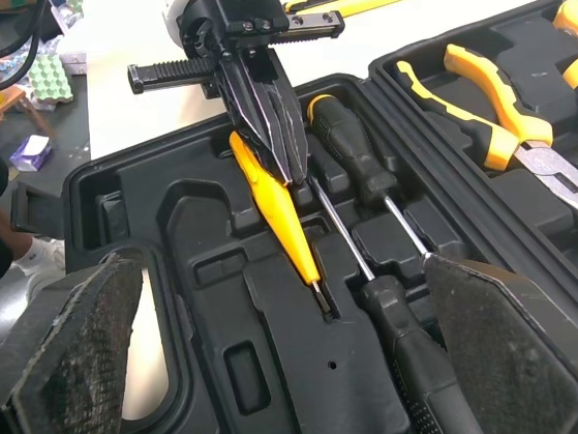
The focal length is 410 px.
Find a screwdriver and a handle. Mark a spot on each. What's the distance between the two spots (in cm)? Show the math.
Screwdriver: at (273, 200), depth ≈ 20.6 cm
Handle: at (496, 143), depth ≈ 20.0 cm
Offset in the image plane ≈ 11.4 cm
Depth offset = 20.6 - 20.0 = 0.6 cm
Total distance = sqrt(offset in the image plane^2 + depth offset^2) = sqrt(11.4^2 + 0.6^2) = 11.4 cm
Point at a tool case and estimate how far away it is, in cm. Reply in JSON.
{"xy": [280, 391], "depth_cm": 16.5}
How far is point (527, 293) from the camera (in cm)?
6.7
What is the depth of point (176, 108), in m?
0.30
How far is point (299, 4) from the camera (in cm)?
34.1
